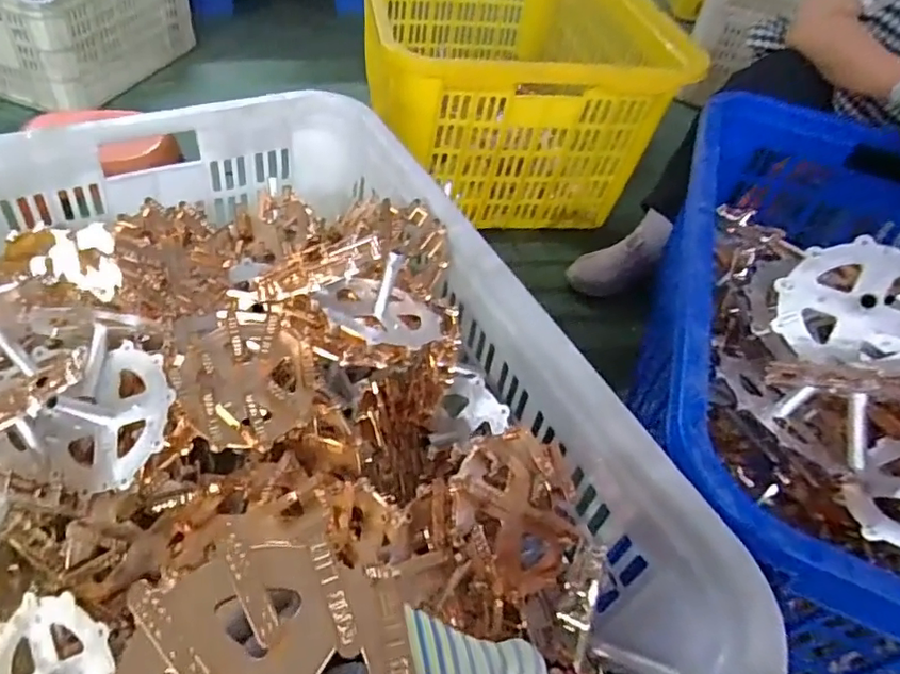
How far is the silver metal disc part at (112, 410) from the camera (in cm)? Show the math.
Opposite edges: (161, 355), (65, 483)
Actual span ≈ 14.2 cm
Span in pixels = sqrt((161 - 65)^2 + (483 - 355)^2) = 160 px
Focal length ≈ 620 px
Distance from the camera = focal length * actual span / span in pixels = 620 * 14.2 / 160 = 55.0 cm
